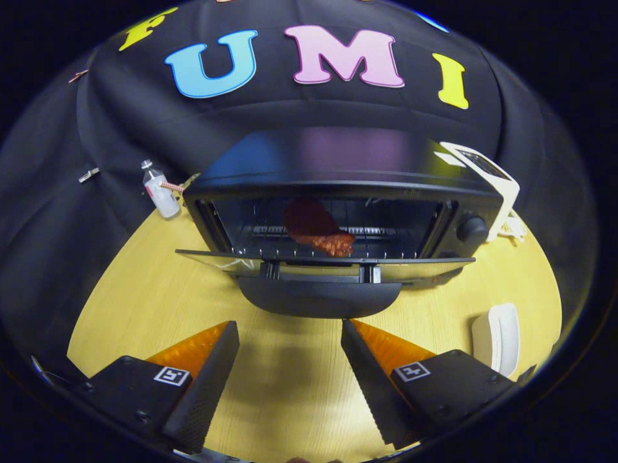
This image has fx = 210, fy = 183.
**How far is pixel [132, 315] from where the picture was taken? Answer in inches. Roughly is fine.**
10 inches

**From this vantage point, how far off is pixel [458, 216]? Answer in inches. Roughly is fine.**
7 inches

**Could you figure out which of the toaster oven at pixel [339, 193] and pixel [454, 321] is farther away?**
Pixel [454, 321]

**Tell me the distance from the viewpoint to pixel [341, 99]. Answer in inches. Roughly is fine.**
21 inches

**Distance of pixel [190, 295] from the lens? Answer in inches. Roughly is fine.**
11 inches

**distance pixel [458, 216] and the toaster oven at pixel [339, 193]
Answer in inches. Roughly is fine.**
5 inches

